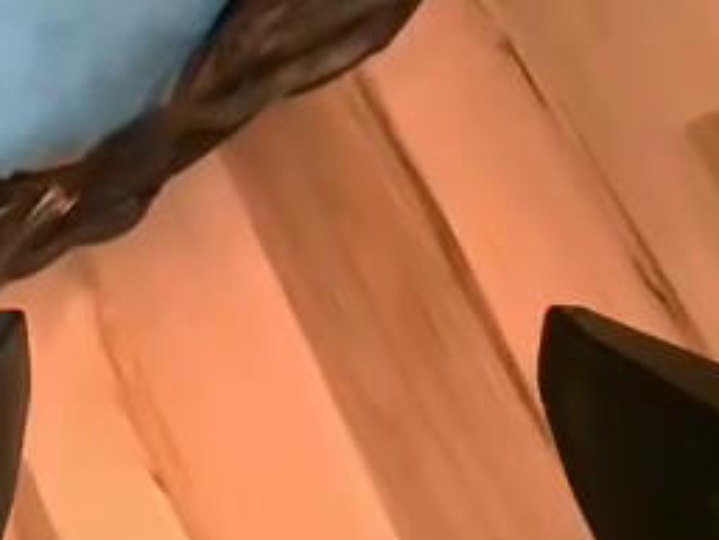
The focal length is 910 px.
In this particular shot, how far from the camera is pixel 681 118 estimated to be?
209 mm

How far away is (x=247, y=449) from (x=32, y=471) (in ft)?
0.208

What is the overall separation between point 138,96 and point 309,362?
82 millimetres

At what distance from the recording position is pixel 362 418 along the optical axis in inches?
8.95

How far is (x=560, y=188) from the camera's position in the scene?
0.215 meters

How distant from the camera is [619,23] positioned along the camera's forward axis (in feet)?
0.684

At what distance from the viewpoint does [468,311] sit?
0.221 m

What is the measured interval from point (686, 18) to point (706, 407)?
0.145 m

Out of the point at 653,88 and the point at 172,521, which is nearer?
the point at 653,88

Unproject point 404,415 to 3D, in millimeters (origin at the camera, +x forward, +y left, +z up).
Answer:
(225, -9, -34)

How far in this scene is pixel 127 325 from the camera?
235mm

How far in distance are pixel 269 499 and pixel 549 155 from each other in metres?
0.108

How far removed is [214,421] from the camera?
234mm

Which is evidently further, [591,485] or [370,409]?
[370,409]

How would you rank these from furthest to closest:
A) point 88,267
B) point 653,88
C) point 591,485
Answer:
point 88,267 → point 653,88 → point 591,485

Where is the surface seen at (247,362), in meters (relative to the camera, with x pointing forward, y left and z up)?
(0.231, 0.029, -0.023)

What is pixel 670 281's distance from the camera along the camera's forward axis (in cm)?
21.3

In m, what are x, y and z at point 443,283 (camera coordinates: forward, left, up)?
(0.221, -0.019, -0.003)

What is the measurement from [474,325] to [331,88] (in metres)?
0.066

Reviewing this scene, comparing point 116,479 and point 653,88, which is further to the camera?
point 116,479

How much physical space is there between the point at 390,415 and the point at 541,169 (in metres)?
0.068

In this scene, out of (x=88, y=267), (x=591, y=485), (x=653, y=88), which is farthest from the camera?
(x=88, y=267)

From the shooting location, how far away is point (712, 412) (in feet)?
0.274
